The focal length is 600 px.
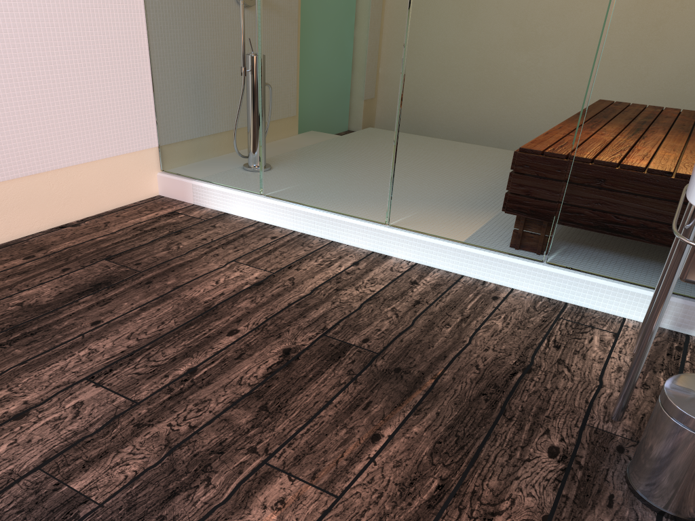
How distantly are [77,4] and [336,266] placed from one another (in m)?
1.57

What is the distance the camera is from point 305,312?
2153 mm

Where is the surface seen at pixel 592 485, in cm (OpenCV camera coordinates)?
(60, 49, 146)

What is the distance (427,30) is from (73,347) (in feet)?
5.42

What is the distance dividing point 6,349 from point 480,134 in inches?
69.9

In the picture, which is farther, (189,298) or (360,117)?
(360,117)

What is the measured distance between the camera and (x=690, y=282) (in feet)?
5.12

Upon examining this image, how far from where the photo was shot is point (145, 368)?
1.79m

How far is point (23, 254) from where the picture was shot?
8.11ft

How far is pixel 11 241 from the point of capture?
2.59 meters

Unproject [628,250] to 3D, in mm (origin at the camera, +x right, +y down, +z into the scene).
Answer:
(1008, -122, 2160)

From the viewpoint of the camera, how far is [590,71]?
1998 mm

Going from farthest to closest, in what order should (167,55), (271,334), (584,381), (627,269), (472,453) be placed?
(167,55)
(627,269)
(271,334)
(584,381)
(472,453)

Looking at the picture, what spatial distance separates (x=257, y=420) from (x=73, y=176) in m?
1.76

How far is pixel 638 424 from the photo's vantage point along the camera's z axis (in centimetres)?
168

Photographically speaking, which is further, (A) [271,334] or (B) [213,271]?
(B) [213,271]

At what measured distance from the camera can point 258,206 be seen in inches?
115

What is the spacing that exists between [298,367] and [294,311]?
357mm

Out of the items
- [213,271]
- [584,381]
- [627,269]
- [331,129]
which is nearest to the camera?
[584,381]

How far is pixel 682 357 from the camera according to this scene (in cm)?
201

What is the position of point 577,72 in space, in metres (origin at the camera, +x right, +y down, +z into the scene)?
(0.77, -0.71, 2.02)

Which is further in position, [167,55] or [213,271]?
[167,55]

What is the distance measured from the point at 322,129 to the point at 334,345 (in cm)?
108
